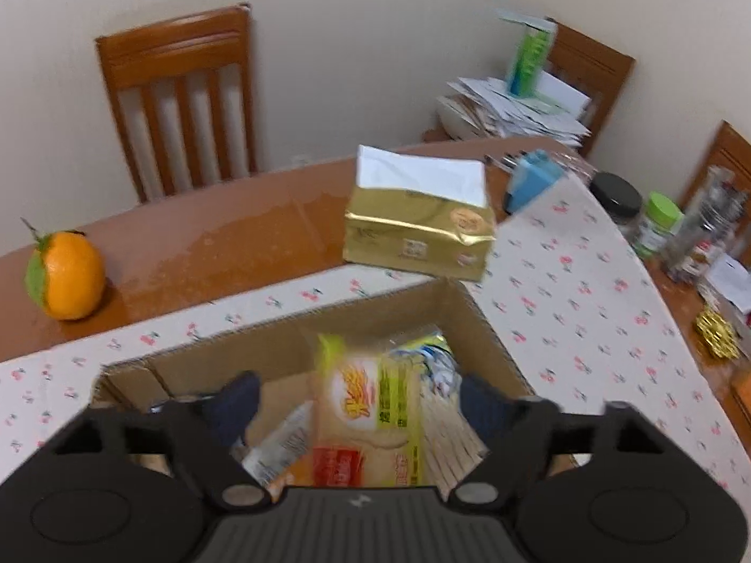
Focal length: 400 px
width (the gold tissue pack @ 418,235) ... 131 mm
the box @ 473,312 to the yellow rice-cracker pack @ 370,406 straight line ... 90 mm
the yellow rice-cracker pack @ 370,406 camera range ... 242 mm
